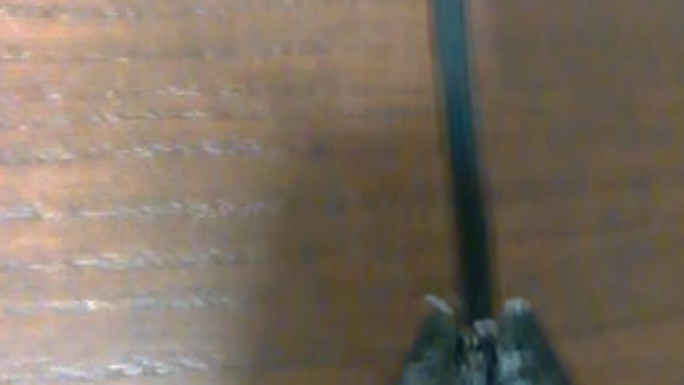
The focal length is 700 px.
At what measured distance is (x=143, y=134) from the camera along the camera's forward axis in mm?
118

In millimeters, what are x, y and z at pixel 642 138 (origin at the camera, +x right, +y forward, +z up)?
(51, 113, 9)

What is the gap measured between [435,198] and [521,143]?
0.017 metres

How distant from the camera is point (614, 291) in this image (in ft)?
0.366

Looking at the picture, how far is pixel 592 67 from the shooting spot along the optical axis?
0.377ft

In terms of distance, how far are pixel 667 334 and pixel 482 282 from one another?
3.2 cm

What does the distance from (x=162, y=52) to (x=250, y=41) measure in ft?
0.046

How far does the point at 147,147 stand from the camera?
11.8cm

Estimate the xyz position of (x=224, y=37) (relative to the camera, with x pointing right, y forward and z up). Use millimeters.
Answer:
(-19, 119, 26)

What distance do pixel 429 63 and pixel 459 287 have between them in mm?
37

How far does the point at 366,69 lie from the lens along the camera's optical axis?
0.117m

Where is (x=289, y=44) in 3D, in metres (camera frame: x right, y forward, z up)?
(-0.008, 0.118, 0.025)

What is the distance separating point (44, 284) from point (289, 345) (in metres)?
0.038

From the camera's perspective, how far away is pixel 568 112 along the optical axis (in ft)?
0.376

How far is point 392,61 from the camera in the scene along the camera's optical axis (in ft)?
0.384

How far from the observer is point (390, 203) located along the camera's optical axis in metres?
0.115

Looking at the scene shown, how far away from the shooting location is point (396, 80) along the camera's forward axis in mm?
117

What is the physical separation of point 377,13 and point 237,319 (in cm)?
5.4
